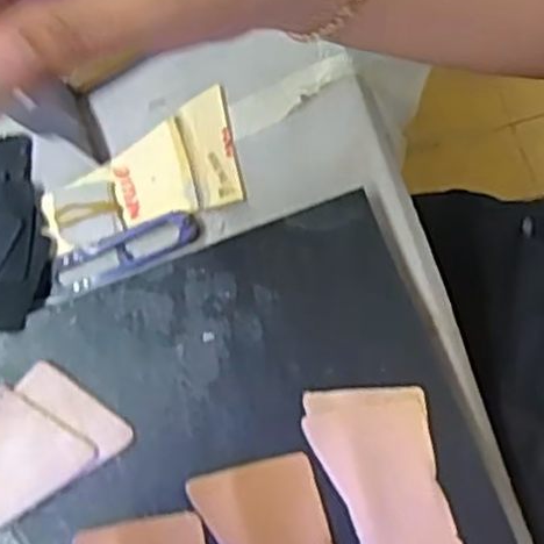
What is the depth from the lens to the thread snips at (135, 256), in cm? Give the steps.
Edges: (53, 282), (201, 224)
Physical size across the view ≈ 8.0 cm
Apparent size = sqrt((201 - 53)^2 + (282 - 224)^2) = 159 px
Focal length ≈ 850 px
Depth = focal length * physical size / apparent size = 850 * 8.0 / 159 = 42.8 cm
